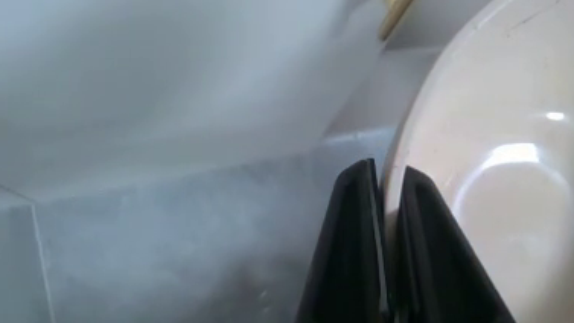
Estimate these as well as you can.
Is the distance from the camera to the surface at (93, 268) greater than the distance to the surface at (75, 47)? Reply YES or NO. Answer: YES.
From this vantage point, how far off is the surface at (72, 268)? I need it in cm. Round it. Say it as you would aloud. Answer: Eighty-one centimetres.
What's the z-distance of the surface at (111, 207) from the camera? I need it in cm. Round it. Say it as you would aloud. Answer: Eighty-two centimetres.
How much distance lies between the surface at (184, 278) and the surface at (154, 224), point to point? I need it in cm. Round it. Say it as you would aloud. Answer: Ten centimetres.
Depth of the surface at (154, 224) from the viewer? I need it in cm. Round it. Say it as you would aloud. Answer: Eighty-four centimetres.
How far does the surface at (184, 278) lie from the point of view of this shot? I need it in cm. Round it. Say it as you would aloud. Answer: Eighty-four centimetres.
